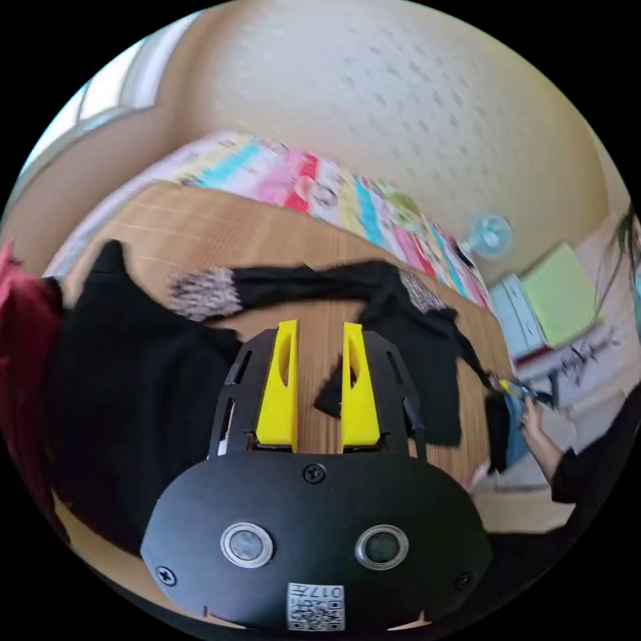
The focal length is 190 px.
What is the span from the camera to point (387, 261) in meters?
0.61

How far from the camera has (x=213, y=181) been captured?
49.8cm

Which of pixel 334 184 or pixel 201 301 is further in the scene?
pixel 334 184

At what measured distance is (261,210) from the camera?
0.51 m

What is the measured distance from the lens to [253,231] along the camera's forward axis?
1.510 ft

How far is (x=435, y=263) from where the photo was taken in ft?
2.94

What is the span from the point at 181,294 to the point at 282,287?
217mm

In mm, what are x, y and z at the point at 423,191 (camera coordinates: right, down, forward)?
(752, -1003, 1072)

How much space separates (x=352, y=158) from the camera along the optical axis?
0.94 meters

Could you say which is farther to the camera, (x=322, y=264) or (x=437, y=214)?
(x=437, y=214)

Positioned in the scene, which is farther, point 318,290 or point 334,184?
point 334,184

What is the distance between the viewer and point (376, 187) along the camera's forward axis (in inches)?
41.21

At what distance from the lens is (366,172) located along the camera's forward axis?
1.02 meters

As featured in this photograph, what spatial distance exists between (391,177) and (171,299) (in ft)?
4.79

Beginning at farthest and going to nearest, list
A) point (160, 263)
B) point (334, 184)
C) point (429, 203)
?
point (429, 203) → point (334, 184) → point (160, 263)

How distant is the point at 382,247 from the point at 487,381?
2.549 ft

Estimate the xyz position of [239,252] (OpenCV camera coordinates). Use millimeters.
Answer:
(-205, -179, 413)

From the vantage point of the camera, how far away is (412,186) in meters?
1.06

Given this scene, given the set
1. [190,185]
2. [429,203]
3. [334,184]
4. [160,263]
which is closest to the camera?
[160,263]

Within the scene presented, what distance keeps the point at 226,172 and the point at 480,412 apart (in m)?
1.44

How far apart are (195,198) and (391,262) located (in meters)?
0.73

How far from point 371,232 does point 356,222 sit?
78mm

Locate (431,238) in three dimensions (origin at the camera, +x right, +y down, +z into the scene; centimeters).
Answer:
(73.2, -59.4, 106.3)
